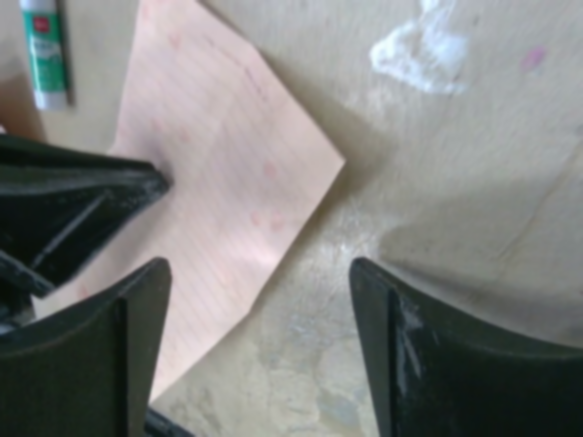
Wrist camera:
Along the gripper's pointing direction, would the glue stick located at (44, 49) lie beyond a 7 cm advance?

Yes.

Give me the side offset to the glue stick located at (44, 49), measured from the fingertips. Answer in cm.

13.6 left

